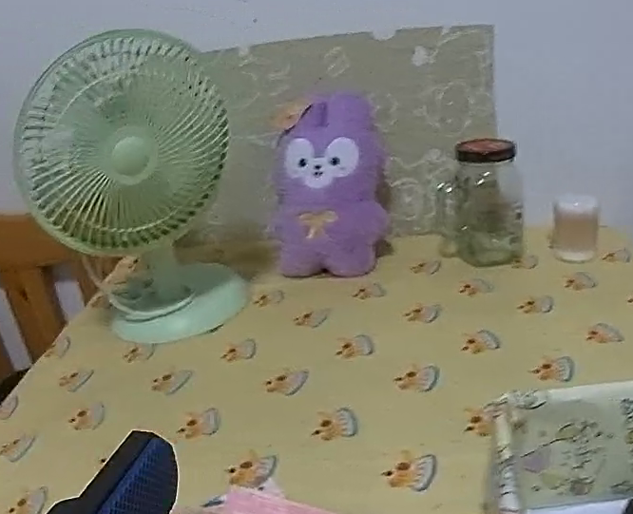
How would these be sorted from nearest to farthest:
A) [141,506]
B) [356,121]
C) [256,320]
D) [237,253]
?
[141,506] → [256,320] → [356,121] → [237,253]

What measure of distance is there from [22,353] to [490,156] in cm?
83.5

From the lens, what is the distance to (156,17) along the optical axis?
2.351ft

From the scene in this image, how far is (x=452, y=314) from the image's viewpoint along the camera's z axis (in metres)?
0.574

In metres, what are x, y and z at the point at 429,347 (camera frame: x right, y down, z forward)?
(0.102, 0.083, 0.526)

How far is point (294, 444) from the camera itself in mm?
430

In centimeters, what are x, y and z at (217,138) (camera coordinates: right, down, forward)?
(-9.8, -11.3, 55.3)

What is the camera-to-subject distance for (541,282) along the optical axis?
608mm

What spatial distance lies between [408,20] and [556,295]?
14.99 inches

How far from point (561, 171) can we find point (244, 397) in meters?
0.509

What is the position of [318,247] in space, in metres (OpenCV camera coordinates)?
(0.003, -0.011, 0.688)

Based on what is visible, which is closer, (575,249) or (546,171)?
(575,249)

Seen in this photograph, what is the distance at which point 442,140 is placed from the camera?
0.737 m

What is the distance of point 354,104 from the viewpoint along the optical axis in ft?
2.306

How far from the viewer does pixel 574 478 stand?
0.293 m

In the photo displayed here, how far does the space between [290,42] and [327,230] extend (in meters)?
0.249

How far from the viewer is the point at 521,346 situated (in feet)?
1.640

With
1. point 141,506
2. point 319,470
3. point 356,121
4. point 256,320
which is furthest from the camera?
point 356,121

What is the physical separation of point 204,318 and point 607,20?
61.5 cm

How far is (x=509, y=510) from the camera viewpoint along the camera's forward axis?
0.712 ft

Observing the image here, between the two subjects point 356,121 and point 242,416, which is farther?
point 356,121

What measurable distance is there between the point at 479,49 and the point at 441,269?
0.283 meters

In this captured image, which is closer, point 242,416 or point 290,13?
point 242,416
